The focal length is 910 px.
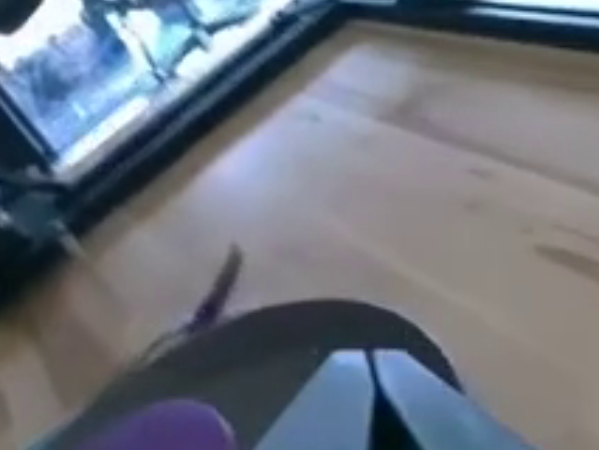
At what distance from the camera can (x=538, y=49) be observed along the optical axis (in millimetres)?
587

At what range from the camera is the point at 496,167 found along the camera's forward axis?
50.9 centimetres

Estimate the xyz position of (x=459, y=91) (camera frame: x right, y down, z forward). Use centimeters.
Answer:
(10.4, -8.7, 59.6)

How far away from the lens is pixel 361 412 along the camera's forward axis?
0.284 feet

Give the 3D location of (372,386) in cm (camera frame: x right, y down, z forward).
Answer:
(0.7, 1.7, 9.4)

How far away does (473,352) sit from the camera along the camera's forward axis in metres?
0.405

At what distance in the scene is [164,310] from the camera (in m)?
0.575

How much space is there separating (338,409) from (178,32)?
3024 millimetres

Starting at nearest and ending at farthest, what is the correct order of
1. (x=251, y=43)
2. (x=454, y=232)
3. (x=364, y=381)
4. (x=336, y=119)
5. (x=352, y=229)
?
(x=364, y=381)
(x=454, y=232)
(x=352, y=229)
(x=336, y=119)
(x=251, y=43)

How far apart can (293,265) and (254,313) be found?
0.066 m

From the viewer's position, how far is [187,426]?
412 mm

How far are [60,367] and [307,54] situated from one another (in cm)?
35.4

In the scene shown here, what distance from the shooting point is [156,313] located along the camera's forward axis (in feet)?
1.889

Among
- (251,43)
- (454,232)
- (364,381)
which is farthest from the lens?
(251,43)

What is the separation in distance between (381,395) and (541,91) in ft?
1.584

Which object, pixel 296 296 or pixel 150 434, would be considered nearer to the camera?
pixel 150 434

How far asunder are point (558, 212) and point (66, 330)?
1.126ft

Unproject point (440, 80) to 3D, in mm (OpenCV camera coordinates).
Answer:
(96, -98, 625)

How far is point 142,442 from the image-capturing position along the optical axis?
41.2 centimetres

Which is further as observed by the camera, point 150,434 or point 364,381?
point 150,434

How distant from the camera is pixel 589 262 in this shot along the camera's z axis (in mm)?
412

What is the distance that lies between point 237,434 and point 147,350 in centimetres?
12.5

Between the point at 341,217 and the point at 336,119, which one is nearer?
the point at 341,217
